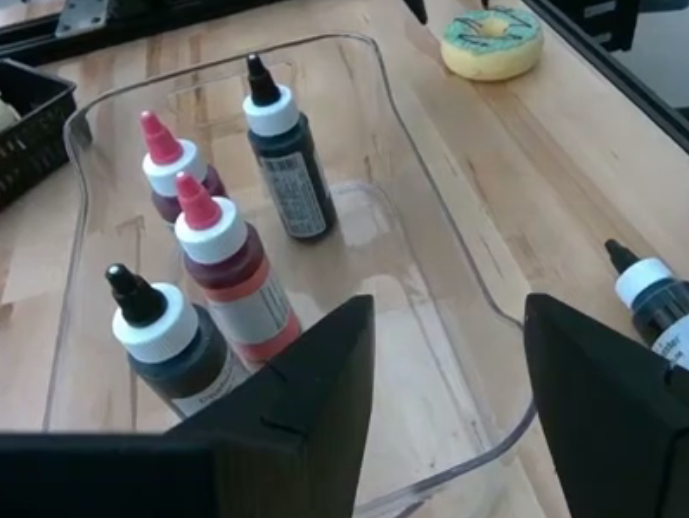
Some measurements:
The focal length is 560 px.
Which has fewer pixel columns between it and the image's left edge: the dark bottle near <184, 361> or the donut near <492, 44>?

the dark bottle

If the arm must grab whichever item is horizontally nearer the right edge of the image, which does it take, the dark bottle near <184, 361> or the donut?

the donut

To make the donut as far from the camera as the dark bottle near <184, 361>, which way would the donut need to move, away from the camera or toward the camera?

toward the camera

